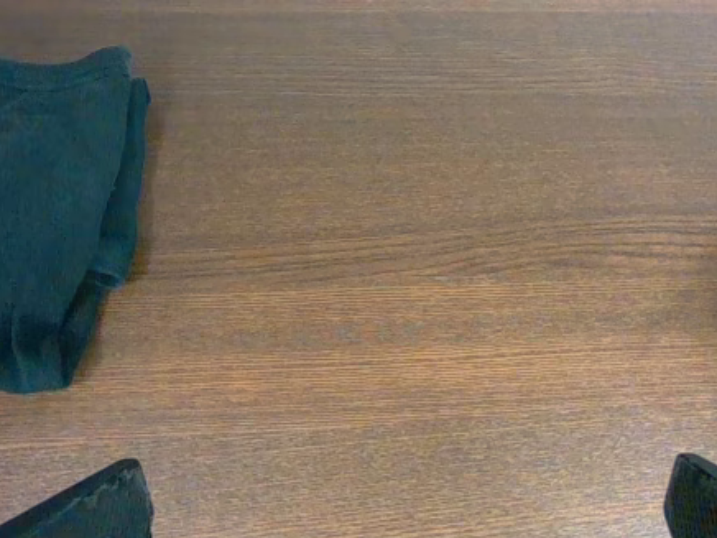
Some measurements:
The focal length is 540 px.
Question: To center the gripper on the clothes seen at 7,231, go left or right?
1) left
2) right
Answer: 1) left

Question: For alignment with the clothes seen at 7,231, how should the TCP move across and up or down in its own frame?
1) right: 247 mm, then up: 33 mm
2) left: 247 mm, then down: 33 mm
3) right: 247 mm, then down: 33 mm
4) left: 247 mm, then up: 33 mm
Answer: 2) left: 247 mm, then down: 33 mm

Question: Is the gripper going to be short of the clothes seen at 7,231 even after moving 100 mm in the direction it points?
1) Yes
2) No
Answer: 1) Yes

